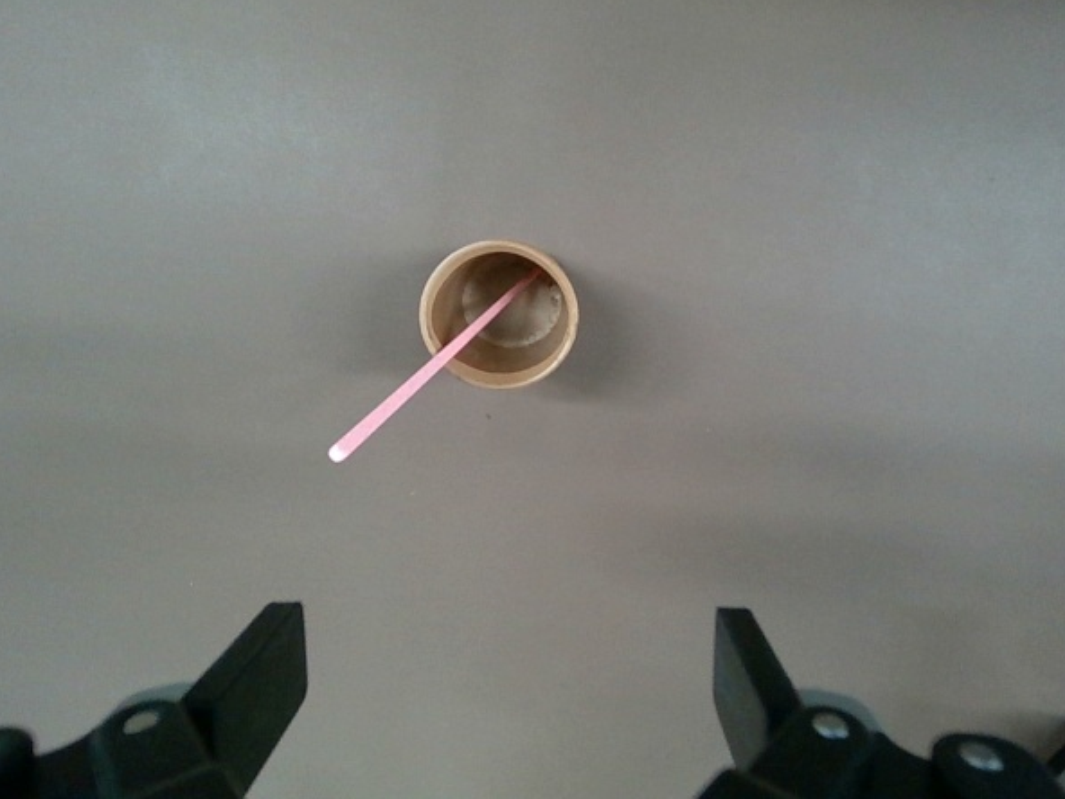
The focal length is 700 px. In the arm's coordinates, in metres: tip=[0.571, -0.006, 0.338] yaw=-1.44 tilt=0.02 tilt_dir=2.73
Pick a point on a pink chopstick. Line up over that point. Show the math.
Pink chopstick: at (411, 386)
Where the gripper would land: (547, 389)
Offset right in the picture ~ -0.059 m
Offset up in the picture ~ 0.032 m
Picture right, in the arm's axes = (cos(yaw), sin(yaw)) = (cos(-1.44), sin(-1.44)) = (0.130, -0.991)
Picture up, in the arm's axes = (-sin(yaw), cos(yaw)) = (0.991, 0.130)
Move = offset right * picture right + offset up * picture up = -0.059 * (0.130, -0.991) + 0.032 * (0.991, 0.130) = (0.024, 0.063) m
Target = tip + move = (0.571, -0.006) + (0.024, 0.063) = (0.595, 0.057) m
Length of the move = sqrt(0.024**2 + 0.063**2) = 0.067 m
Lined up already (within 0.02 m)? 0.067 >= 0.02, so no
